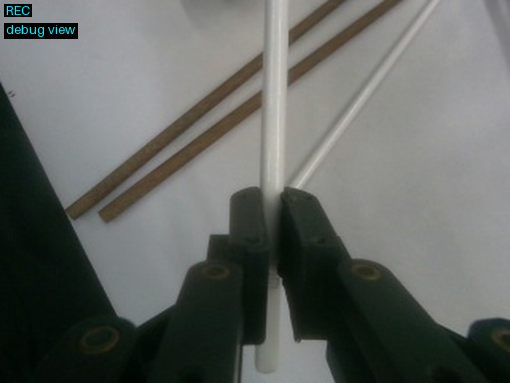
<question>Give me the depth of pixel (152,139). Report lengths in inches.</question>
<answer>6.4 inches</answer>
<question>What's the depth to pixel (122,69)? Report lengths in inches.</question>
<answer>6.3 inches</answer>
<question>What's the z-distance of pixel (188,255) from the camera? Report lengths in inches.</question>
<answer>6.7 inches</answer>
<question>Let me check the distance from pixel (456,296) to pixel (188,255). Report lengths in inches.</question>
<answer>5.8 inches</answer>
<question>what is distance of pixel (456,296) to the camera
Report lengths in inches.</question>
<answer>7.6 inches</answer>
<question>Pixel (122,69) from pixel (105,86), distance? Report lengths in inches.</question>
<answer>0.4 inches</answer>
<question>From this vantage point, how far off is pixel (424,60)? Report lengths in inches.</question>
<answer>7.3 inches</answer>
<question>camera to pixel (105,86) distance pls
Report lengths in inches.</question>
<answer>6.3 inches</answer>
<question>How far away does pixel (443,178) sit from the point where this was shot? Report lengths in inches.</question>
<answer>7.4 inches</answer>
